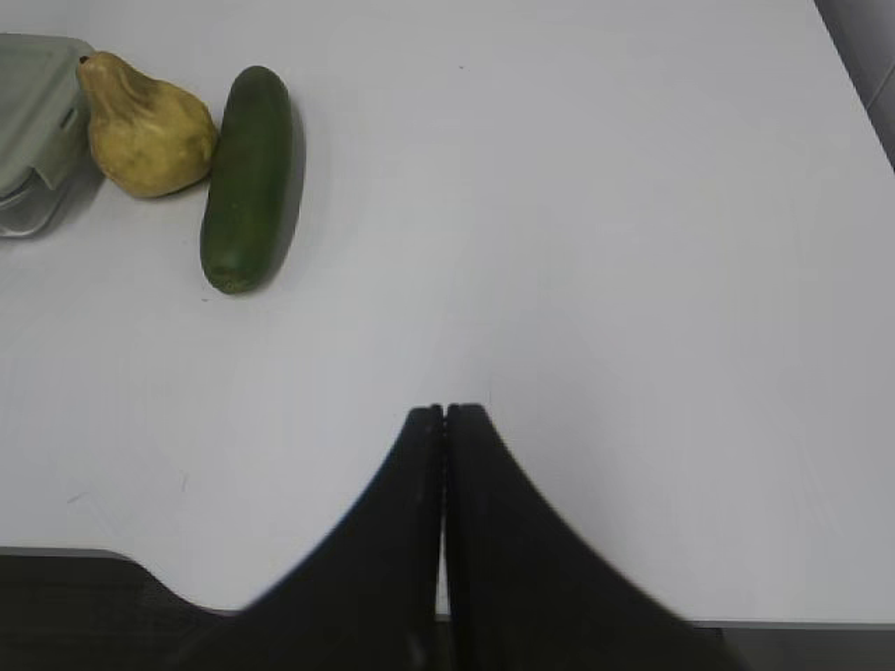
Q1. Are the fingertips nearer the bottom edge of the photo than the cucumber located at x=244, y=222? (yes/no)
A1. Yes.

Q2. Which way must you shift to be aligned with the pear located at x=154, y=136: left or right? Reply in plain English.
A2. Left, that's it.

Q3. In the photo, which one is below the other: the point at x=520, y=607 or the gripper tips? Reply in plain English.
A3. In the photo, the point at x=520, y=607 is below the gripper tips.

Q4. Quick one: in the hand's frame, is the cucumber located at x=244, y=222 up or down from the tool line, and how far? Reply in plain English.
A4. Move the gripper 41 mm down.

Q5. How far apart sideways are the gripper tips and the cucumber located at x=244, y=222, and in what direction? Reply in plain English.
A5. I'd say 107 mm left.

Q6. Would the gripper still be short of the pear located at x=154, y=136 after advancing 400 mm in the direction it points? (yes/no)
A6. No.

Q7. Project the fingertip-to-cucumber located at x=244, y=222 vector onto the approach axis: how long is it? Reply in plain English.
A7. Approx. 274 mm.

